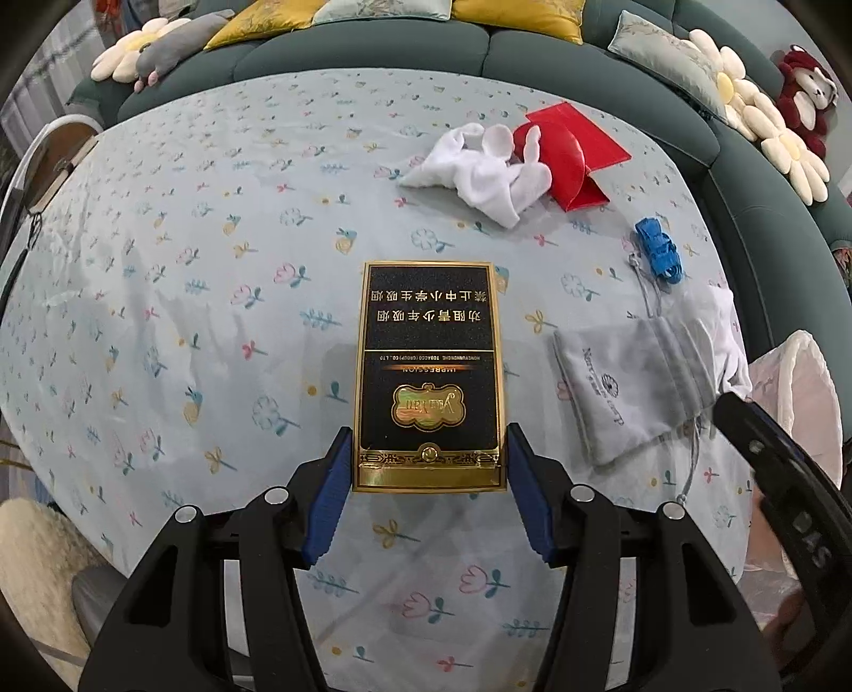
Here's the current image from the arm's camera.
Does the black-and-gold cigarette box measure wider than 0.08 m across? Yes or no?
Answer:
no
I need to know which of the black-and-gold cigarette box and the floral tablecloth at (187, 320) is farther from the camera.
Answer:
the floral tablecloth
